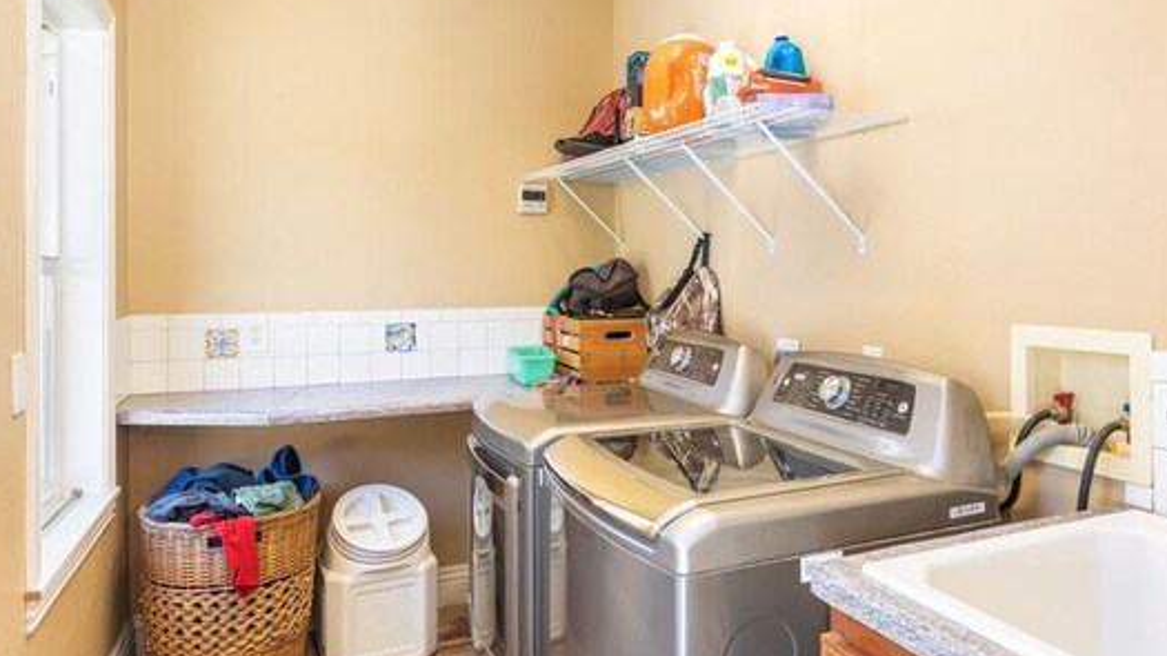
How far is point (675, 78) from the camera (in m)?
2.314
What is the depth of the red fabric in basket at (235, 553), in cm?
229.7
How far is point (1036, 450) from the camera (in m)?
1.425
